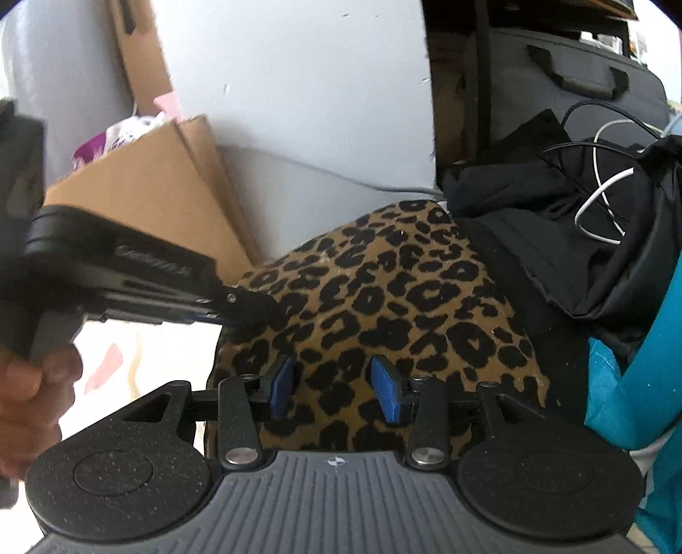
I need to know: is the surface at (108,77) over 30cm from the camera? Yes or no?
Yes

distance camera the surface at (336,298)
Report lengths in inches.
Maybe 8.5in.

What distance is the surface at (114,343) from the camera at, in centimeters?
Somewhere near 33.8cm.

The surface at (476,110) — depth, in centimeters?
Roughly 39.9cm.

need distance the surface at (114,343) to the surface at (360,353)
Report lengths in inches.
~13.8in

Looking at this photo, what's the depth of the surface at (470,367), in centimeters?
I'd estimate 17.2cm.

